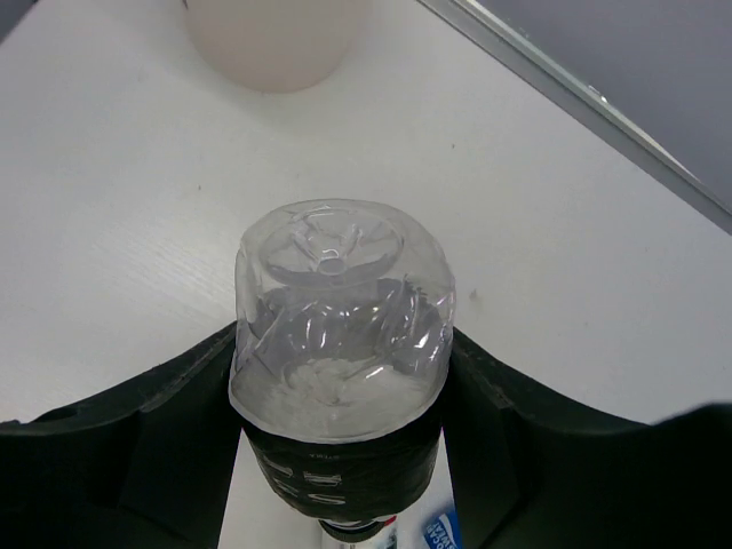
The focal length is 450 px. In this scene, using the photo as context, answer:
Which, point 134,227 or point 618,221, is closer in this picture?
point 134,227

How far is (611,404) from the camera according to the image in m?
0.491

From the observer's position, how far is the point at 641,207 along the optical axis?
1.756 ft

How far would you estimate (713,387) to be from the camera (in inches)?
21.13

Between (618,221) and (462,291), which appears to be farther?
(618,221)

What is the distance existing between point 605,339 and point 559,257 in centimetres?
10.6

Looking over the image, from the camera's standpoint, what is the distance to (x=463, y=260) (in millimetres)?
458

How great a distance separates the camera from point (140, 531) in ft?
0.252

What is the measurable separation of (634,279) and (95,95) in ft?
1.925

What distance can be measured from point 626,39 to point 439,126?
0.705ft

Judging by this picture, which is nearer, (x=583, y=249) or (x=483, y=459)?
(x=483, y=459)

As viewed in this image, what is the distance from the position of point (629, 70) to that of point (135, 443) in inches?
23.50

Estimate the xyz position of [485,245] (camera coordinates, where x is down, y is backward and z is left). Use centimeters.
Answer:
(-3.8, -46.7, -13.0)

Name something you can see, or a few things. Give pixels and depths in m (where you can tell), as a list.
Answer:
- bin [280, 40]: 0.330 m
- black-labelled bottle [337, 286]

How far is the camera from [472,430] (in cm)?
9.9

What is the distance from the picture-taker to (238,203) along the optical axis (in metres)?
0.400

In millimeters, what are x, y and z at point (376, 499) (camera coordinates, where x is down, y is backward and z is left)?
(61, -124, -4)

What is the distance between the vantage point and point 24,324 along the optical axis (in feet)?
1.128
